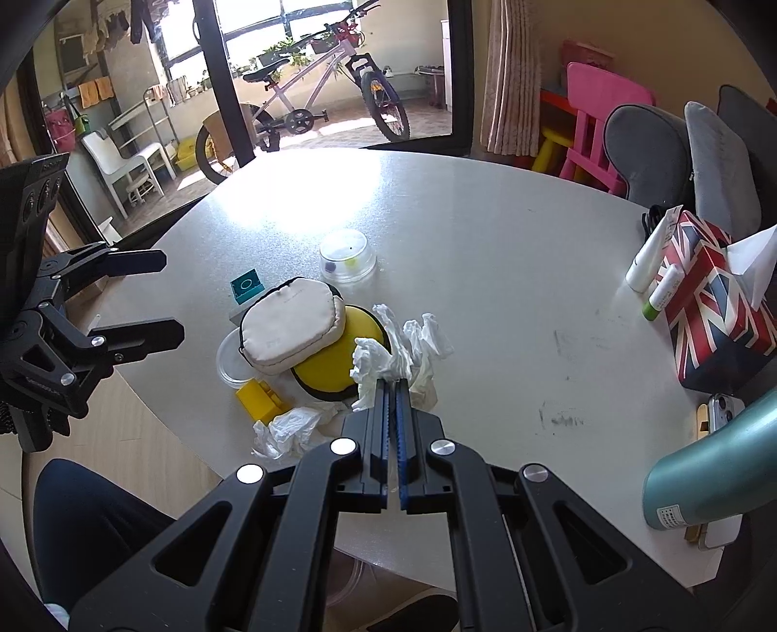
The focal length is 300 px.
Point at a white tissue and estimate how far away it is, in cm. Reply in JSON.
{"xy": [416, 345], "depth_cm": 13.1}
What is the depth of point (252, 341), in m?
0.21
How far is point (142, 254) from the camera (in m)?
0.17
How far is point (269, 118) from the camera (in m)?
1.25
